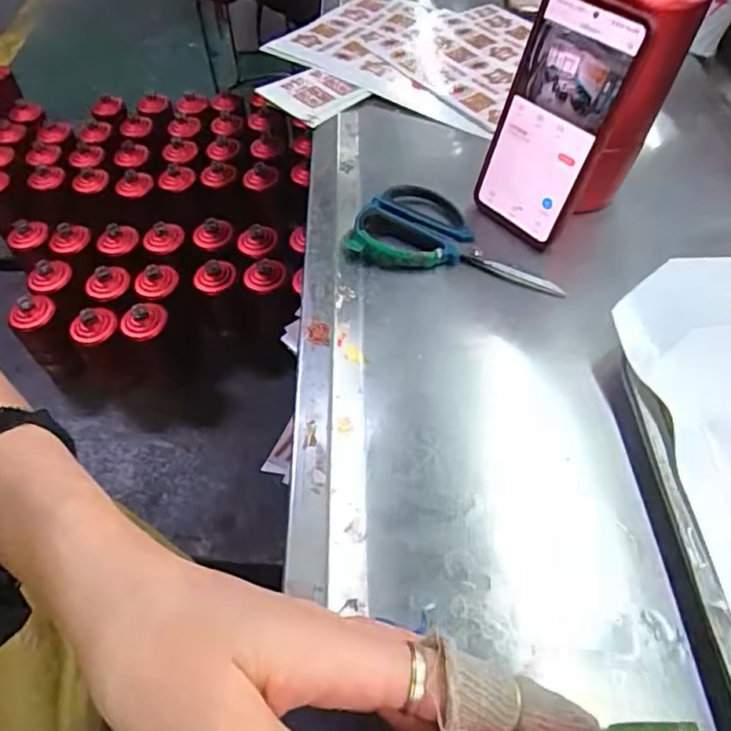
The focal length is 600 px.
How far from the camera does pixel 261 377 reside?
110.3cm

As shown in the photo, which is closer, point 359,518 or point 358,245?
point 359,518

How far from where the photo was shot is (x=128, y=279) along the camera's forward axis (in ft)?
3.43

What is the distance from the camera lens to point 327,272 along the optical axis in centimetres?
44.8

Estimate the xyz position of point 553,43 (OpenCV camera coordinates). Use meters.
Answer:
(0.128, -0.221, 0.408)

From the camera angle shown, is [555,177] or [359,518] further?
[555,177]

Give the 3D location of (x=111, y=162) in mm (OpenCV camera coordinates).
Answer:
(-577, -459, 1291)

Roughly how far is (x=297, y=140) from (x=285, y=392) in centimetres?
57.0

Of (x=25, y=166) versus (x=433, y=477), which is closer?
(x=433, y=477)

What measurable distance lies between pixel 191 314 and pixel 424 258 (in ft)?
2.45

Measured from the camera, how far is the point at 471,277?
0.46 meters

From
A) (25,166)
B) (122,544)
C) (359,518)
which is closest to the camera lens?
(122,544)

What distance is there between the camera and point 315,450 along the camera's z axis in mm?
365

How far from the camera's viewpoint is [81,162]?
1257 millimetres

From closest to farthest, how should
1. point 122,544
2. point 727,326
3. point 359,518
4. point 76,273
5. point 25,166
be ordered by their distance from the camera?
point 122,544, point 359,518, point 727,326, point 76,273, point 25,166

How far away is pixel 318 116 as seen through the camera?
571mm

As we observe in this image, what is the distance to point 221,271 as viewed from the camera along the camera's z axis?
102.6 cm

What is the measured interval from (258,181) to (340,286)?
33.86 inches

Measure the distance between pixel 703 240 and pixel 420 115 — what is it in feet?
0.93

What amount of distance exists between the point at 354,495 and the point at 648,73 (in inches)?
13.38

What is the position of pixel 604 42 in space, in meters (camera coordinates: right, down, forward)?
(0.154, -0.210, 0.388)

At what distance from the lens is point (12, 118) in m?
1.34

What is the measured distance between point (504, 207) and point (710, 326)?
17.3cm
